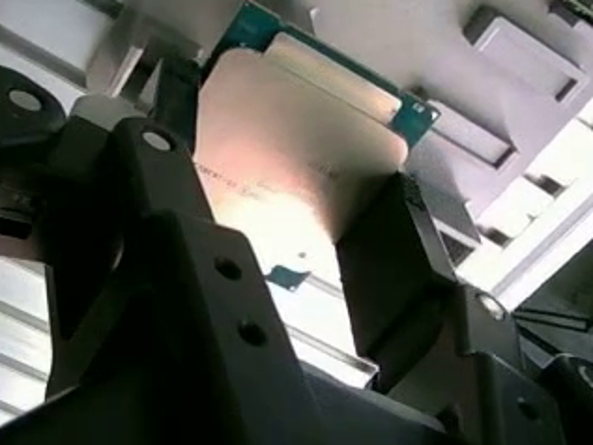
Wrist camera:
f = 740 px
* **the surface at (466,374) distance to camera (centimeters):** 10.4
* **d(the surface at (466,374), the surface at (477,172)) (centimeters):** 30.5
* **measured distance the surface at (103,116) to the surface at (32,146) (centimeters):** 2.3
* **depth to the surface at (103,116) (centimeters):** 12.0
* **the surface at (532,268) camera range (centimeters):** 44.5
